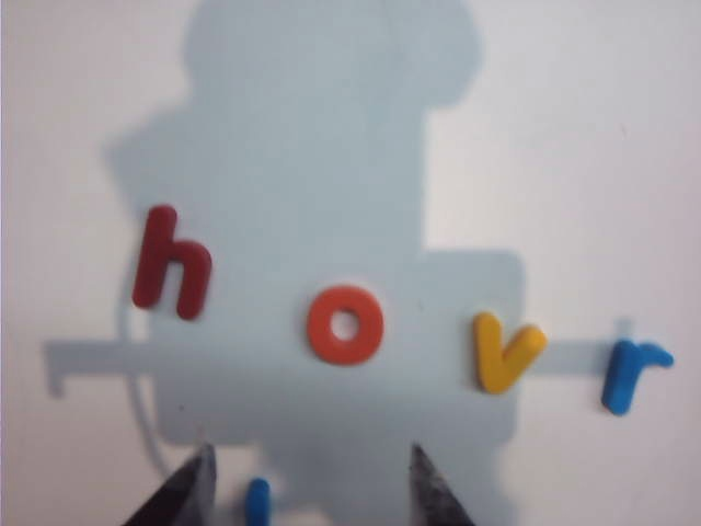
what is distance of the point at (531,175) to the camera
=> about 6.0 inches
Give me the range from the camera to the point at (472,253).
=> about 6.1 inches
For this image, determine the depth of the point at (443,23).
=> about 5.7 inches
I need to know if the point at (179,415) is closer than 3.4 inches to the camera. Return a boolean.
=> false
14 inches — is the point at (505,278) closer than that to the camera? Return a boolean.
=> true
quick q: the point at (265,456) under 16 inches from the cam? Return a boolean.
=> true
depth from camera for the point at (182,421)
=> about 6.5 inches
